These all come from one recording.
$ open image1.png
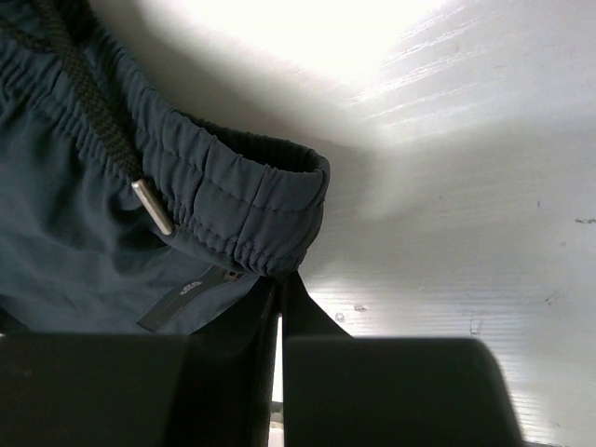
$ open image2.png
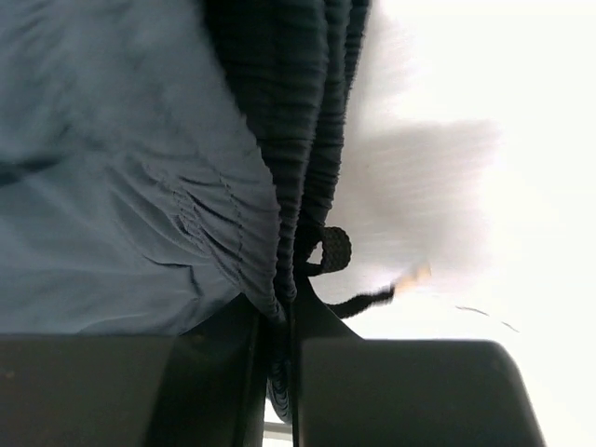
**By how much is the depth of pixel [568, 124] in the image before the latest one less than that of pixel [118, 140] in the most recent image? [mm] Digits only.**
61

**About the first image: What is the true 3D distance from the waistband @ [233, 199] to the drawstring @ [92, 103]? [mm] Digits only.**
56

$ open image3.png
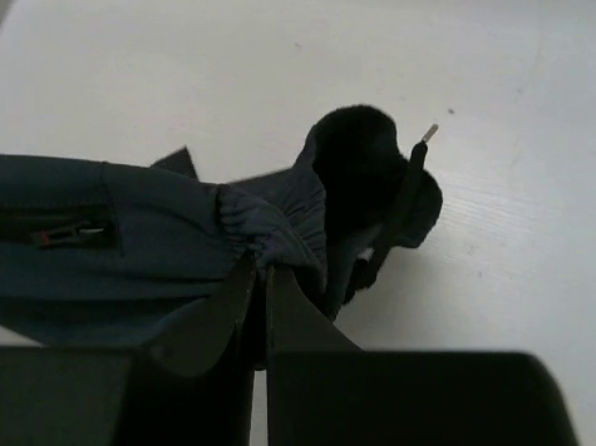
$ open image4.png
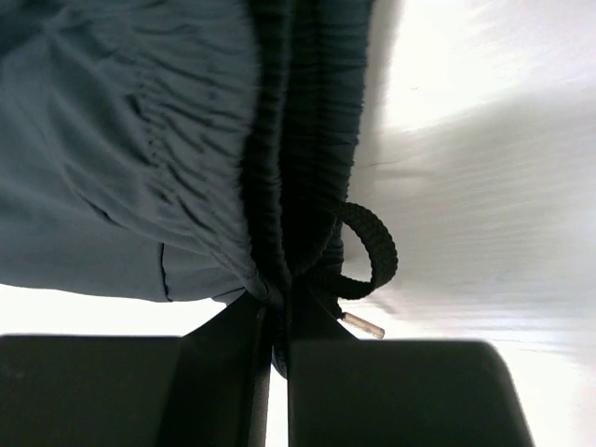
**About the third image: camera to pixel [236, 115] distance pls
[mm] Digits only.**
602

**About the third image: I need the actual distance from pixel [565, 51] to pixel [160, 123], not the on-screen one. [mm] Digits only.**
479

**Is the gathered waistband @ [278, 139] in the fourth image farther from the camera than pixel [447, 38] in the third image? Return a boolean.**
False

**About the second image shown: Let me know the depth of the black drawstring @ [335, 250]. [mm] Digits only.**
143

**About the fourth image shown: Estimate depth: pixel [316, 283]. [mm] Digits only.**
137

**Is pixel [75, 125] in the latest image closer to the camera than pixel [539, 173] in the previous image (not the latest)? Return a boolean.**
True

